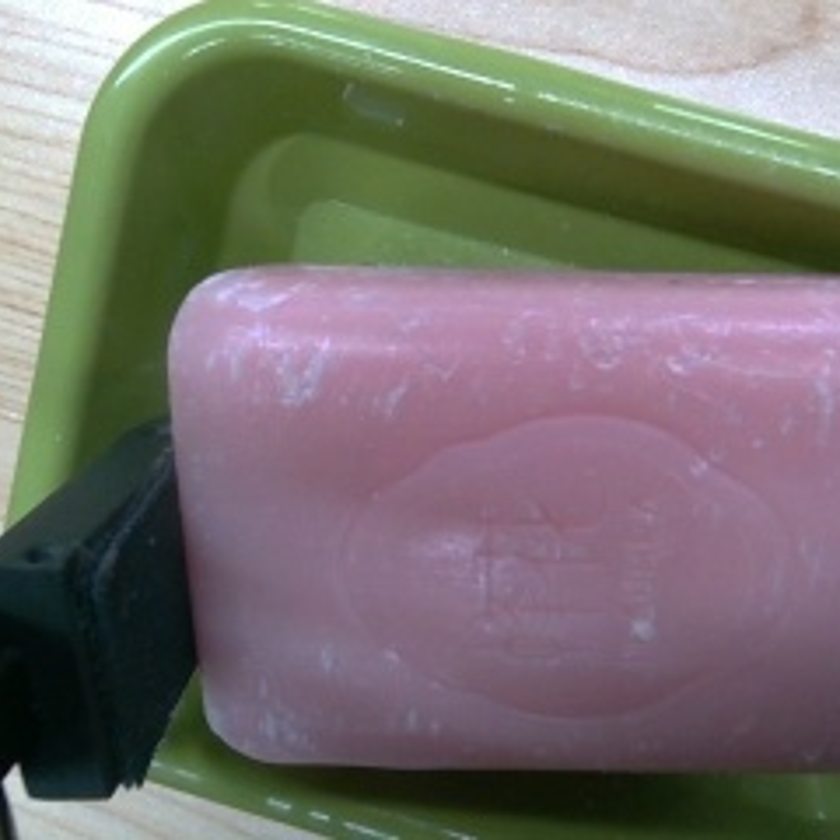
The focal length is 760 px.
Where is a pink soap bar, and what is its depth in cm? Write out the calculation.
Position in the image: (568, 495)
Opposite edges: (568, 768), (577, 275)
Apparent size = sqrt((577 - 568)**2 + (768 - 275)**2) = 493 px
Real size ~ 4.7 cm
Depth = focal length * real size / apparent size = 760 * 4.7 / 493 = 7.2 cm
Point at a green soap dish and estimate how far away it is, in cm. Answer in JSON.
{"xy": [309, 134], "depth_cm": 9.8}
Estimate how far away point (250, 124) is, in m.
0.09
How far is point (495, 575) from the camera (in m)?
0.07
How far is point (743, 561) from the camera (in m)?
0.07
